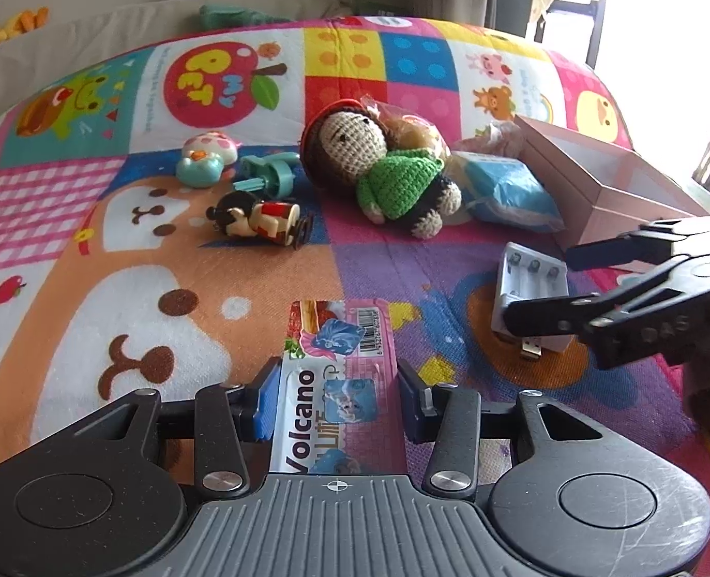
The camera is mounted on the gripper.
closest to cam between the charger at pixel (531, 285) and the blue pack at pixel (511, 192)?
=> Pretty sure it's the charger.
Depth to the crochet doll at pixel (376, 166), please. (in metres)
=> Close to 0.277 m.
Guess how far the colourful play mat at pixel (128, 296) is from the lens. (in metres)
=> Approximately 0.195 m.
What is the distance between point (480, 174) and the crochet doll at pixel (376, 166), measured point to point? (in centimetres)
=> About 8.4 cm.
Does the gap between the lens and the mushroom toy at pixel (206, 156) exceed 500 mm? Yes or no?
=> No
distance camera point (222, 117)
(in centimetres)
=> 38.3 cm, roughly.
